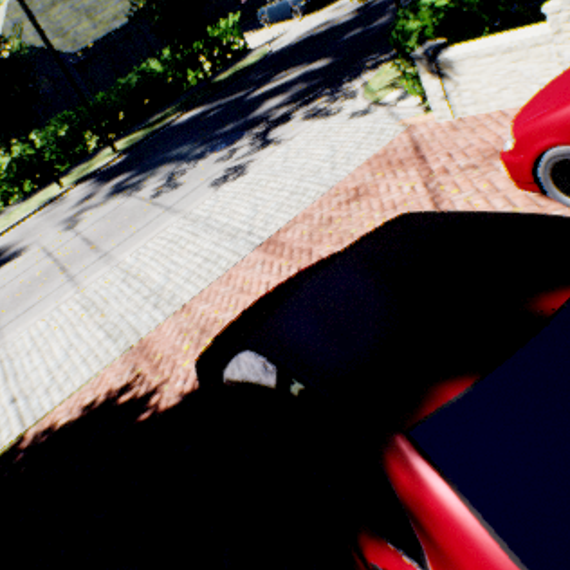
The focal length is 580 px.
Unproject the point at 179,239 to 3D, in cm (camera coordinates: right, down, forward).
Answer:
(-216, -98, 1137)

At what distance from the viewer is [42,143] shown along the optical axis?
857 inches

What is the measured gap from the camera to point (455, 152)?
8.61 m

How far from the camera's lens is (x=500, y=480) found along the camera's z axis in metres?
1.90

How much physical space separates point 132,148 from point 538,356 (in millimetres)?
20149

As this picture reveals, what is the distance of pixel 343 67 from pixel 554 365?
1590 centimetres

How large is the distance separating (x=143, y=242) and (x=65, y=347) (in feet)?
10.6

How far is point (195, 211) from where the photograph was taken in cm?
1228

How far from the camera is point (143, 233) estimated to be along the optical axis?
12731 mm

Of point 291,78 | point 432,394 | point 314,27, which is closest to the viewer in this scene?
point 432,394

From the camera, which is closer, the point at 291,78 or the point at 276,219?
the point at 276,219

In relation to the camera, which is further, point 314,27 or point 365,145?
point 314,27

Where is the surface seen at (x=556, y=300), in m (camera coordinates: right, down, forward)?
(0.99, 0.04, 2.23)

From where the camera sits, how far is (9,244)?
17304 mm

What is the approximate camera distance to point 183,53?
2159 cm

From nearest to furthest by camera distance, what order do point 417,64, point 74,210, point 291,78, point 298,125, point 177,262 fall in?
point 417,64 → point 177,262 → point 298,125 → point 74,210 → point 291,78

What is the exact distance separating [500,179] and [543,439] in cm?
574

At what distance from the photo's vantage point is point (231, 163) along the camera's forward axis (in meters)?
13.9

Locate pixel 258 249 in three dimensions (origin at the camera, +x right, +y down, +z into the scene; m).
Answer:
(-0.48, -0.65, 9.64)

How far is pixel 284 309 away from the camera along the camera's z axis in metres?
3.30

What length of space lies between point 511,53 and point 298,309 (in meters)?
6.94

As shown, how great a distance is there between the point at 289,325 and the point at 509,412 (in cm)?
131

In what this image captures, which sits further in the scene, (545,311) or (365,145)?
(365,145)
